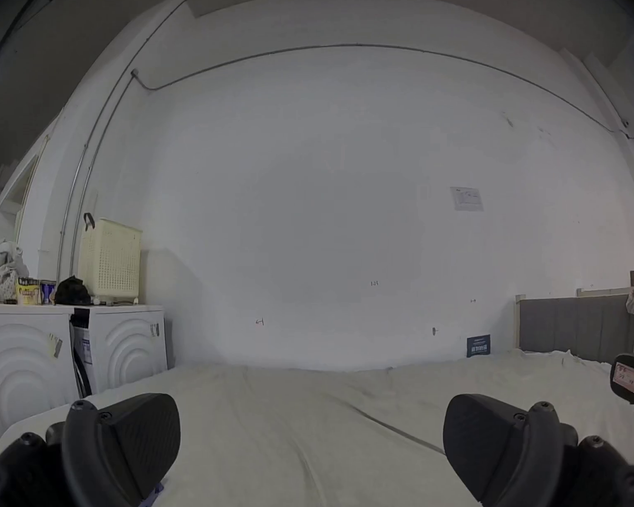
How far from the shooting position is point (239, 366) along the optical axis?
1.125 metres

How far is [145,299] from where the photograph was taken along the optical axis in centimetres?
135.2

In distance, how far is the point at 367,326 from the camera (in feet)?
3.948

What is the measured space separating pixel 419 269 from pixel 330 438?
102.3 centimetres

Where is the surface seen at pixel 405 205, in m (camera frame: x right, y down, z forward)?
(0.523, -0.291, 1.330)

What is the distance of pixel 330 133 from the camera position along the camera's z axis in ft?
4.799

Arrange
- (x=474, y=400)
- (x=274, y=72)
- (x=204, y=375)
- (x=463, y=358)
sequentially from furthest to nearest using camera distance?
(x=274, y=72) → (x=463, y=358) → (x=204, y=375) → (x=474, y=400)

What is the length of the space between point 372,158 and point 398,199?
31.1 centimetres

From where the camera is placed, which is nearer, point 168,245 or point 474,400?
point 474,400

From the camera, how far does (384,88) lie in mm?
1537

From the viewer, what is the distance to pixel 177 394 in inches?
26.42

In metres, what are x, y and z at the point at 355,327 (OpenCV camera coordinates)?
(0.211, 0.392, 1.207)

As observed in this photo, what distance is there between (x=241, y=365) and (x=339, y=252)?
0.829 m

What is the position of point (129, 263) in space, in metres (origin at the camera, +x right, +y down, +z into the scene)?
(-1.174, 0.028, 1.181)

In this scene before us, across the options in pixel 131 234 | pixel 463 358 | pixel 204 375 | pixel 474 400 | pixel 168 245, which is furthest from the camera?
pixel 168 245

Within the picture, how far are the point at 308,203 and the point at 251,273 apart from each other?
525 millimetres

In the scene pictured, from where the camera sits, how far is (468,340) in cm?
113.3

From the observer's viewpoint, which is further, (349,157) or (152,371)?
(349,157)

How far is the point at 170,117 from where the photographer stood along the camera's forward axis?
1685mm

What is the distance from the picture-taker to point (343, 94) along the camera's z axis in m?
1.537

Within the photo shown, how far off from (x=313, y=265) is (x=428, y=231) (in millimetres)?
703

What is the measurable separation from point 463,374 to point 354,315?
0.634 m

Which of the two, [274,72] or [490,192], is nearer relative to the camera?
[490,192]
